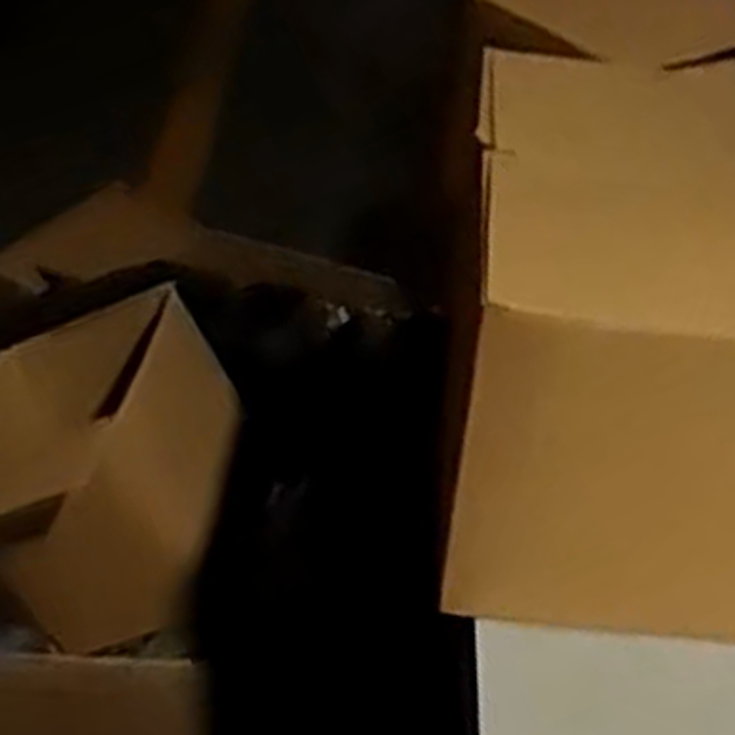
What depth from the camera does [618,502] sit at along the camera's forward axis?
0.57m

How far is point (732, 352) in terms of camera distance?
513 mm

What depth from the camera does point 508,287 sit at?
1.695 feet

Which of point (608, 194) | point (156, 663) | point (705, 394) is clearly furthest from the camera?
point (156, 663)

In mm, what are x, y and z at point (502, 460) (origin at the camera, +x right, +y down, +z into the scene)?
(57, 39, 562)

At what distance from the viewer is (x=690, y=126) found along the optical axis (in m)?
0.66

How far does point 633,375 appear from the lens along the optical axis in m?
0.53

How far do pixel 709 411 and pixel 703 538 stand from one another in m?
0.07

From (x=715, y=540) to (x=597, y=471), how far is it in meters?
0.06

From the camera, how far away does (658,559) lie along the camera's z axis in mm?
582

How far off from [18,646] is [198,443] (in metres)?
0.18

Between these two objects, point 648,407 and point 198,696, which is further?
point 198,696

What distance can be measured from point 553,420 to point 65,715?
506 millimetres

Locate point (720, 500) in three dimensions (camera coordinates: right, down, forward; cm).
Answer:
(15.0, 5.6, 55.9)

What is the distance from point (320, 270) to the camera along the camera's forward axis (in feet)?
5.38

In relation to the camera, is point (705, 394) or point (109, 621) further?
point (109, 621)

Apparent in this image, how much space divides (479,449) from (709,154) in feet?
0.63

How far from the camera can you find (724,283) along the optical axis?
20.99 inches

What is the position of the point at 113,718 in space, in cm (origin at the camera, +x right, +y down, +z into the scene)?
(-17.0, 23.5, 90.3)

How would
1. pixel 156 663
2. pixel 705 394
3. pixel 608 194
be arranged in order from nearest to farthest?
1. pixel 705 394
2. pixel 608 194
3. pixel 156 663

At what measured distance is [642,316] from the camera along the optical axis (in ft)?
1.69

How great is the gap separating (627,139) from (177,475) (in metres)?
0.38
